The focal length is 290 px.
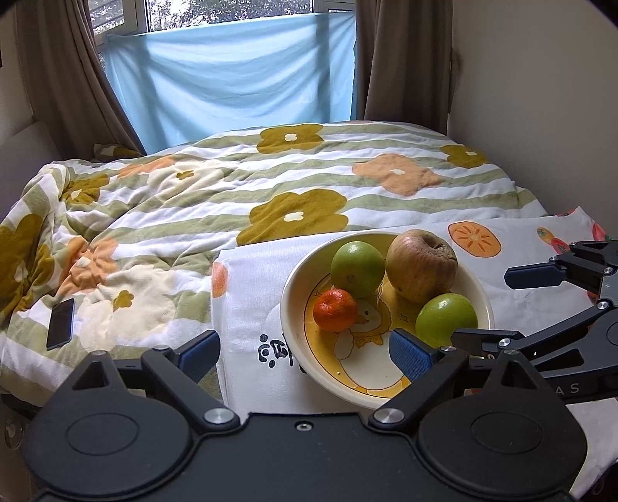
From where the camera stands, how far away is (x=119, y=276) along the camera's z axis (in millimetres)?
588

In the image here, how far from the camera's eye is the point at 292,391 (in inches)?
8.82

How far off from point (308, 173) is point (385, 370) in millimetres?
741

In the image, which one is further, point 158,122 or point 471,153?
point 158,122

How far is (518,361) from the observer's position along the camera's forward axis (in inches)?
3.04

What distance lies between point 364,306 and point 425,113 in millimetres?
1515

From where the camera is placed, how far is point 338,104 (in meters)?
1.42

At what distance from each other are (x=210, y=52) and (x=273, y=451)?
1580mm

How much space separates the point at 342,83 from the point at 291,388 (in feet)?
5.22

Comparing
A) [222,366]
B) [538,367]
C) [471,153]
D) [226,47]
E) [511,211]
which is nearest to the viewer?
[538,367]

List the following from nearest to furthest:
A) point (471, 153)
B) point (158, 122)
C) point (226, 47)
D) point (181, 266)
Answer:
point (181, 266), point (471, 153), point (226, 47), point (158, 122)

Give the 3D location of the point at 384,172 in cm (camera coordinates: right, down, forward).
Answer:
(25.5, -30.8, 86.5)

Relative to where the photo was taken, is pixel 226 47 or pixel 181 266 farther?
pixel 226 47

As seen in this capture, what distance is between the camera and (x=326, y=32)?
111.4 cm

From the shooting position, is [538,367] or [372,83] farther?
[372,83]

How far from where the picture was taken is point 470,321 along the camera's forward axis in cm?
20.7

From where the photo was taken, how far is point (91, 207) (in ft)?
2.46

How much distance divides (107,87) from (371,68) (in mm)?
1350

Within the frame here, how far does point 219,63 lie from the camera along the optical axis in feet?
3.71

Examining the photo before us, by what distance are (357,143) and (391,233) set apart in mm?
842

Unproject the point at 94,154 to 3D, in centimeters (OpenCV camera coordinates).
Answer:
(-115.3, -62.2, 117.7)

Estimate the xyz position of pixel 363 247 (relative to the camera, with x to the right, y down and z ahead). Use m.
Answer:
(0.056, -0.019, 0.269)

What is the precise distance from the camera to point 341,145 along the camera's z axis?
3.336ft
